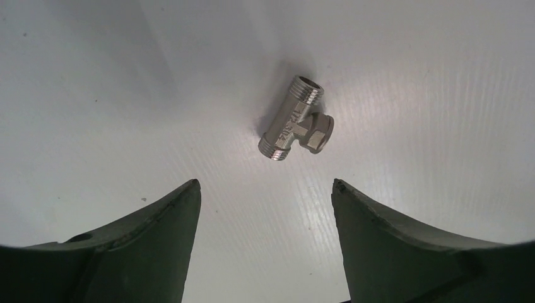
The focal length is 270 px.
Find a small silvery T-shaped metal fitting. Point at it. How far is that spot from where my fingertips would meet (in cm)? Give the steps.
Where the fingertips would meet: at (266, 184), depth: about 14.9 cm
Small silvery T-shaped metal fitting: at (303, 126), depth: about 16.2 cm
Forward = object depth - fingertip depth = 16.2 - 14.9 = 1.3 cm
Right of the fingertips: about 2.2 cm
Down from the fingertips: about -3.3 cm
Total distance = sqrt(forward^2 + right^2 + down^2) = sqrt(1.3^2 + 2.2^2 + (-3.3)^2) = 4.2 cm
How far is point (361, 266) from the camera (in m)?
0.100
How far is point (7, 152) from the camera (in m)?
0.175
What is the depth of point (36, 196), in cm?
19.6
